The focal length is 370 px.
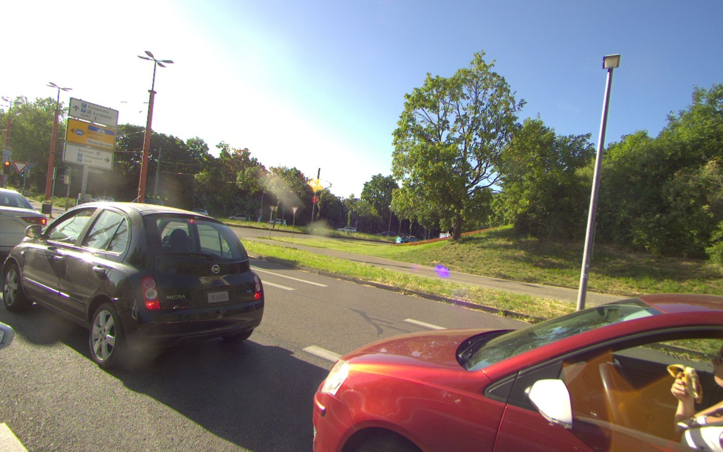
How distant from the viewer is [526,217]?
22.3 metres

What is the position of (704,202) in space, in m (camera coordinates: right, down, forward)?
(15.25, -1.45, 16.59)

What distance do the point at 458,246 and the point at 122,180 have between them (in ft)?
201

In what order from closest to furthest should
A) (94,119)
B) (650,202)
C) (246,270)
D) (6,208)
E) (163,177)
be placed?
1. (246,270)
2. (6,208)
3. (650,202)
4. (94,119)
5. (163,177)

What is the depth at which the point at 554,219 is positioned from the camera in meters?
19.7

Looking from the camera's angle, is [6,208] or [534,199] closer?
[6,208]

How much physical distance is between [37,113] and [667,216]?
89.8 meters

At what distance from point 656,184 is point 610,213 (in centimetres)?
303

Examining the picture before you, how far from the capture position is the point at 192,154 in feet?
232

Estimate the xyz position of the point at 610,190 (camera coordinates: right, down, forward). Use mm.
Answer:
(12888, -2283, 19352)

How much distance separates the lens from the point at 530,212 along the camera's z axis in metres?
22.0

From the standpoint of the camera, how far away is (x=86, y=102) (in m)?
20.0

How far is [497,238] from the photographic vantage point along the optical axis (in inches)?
901

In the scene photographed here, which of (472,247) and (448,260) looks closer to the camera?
(448,260)

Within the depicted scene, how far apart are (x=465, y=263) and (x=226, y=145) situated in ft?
222

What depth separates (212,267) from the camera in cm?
383

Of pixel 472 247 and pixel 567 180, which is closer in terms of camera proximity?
pixel 567 180

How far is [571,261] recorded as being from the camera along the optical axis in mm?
17560

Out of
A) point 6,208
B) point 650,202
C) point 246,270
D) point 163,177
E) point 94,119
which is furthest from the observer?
point 163,177

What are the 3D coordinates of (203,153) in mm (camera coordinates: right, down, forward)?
(-31298, -15725, 73025)

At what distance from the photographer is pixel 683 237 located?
16480 mm

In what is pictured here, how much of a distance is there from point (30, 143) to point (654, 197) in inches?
3653

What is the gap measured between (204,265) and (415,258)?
64.5ft
